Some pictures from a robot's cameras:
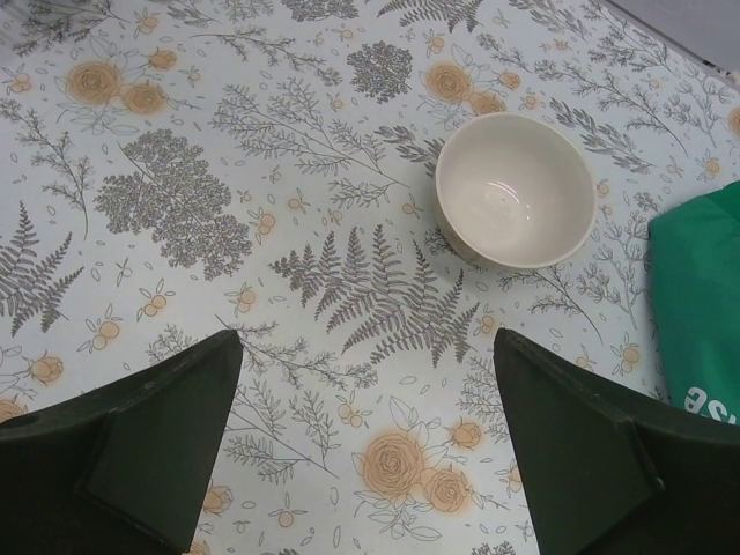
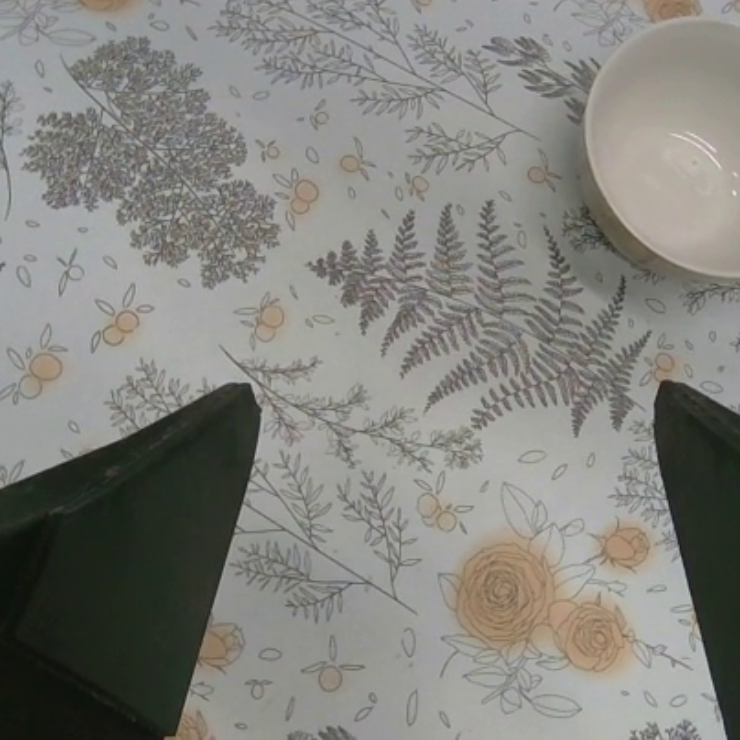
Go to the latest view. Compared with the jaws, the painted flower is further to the right in the image.
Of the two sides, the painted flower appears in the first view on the left.
